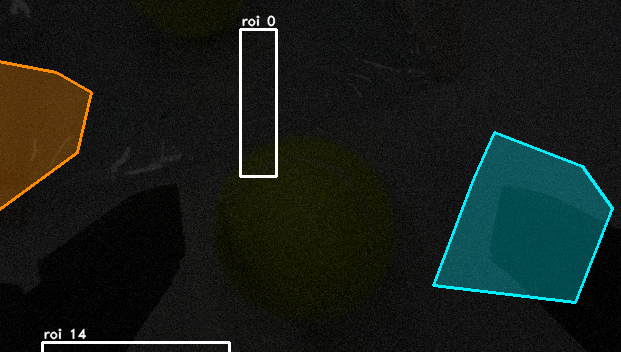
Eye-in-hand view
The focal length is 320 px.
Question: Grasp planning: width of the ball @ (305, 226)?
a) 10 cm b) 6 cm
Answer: b

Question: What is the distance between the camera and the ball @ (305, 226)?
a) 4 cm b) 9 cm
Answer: b

